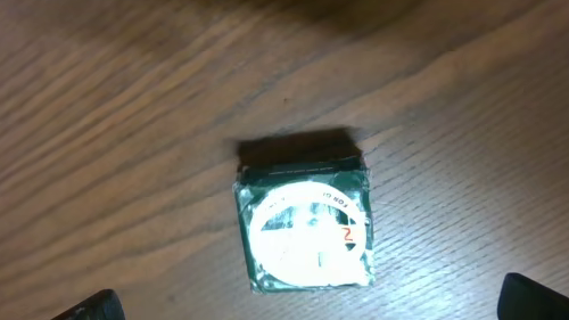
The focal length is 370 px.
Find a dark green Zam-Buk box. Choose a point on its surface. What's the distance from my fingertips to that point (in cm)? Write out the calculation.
Where the fingertips would meet: at (300, 317), depth: about 9.5 cm
Dark green Zam-Buk box: at (303, 206), depth: about 17.0 cm
Ahead = object depth - fingertip depth = 17.0 - 9.5 = 7.5 cm
Right of the fingertips: about 0.1 cm
Down from the fingertips: about -2.3 cm
Total distance = sqrt(ahead^2 + right^2 + down^2) = sqrt(7.5^2 + 0.1^2 + (-2.3)^2) = 7.8 cm
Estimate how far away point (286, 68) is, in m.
0.18
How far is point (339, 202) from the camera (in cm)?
17.0
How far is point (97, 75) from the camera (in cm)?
18.1
